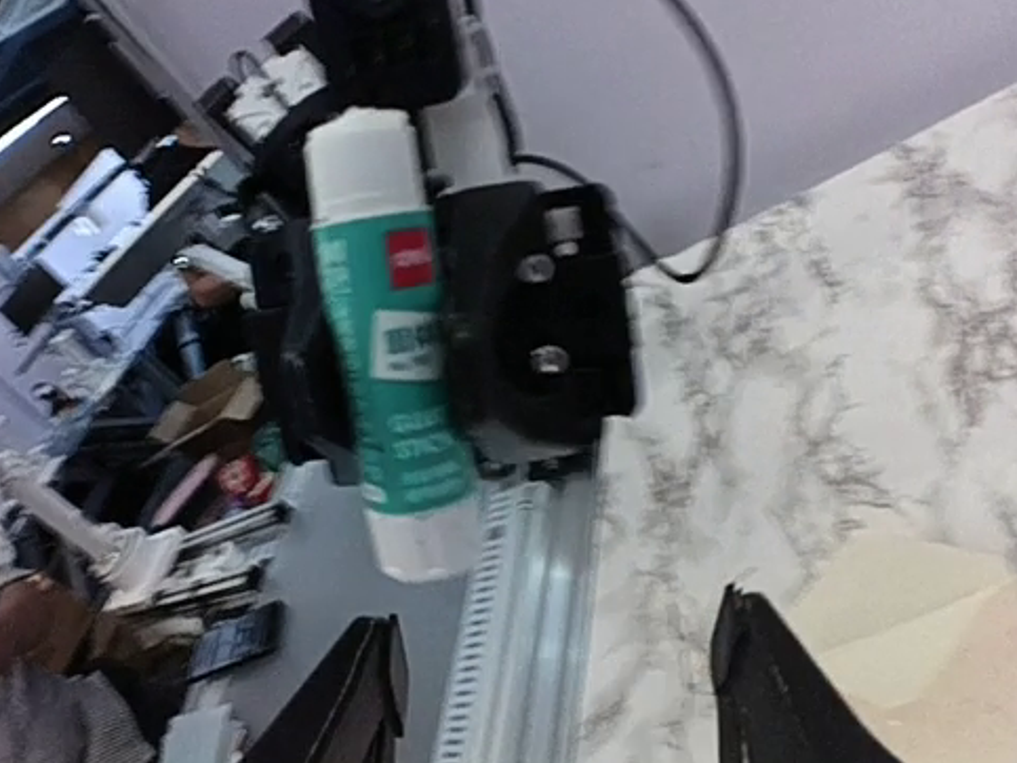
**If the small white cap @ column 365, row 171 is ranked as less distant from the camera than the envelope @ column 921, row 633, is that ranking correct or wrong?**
correct

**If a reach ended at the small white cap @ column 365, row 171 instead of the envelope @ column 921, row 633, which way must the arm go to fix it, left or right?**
right

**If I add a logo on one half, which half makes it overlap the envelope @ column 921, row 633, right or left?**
right

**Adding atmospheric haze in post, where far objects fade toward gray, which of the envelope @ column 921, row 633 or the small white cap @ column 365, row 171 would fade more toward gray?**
the envelope

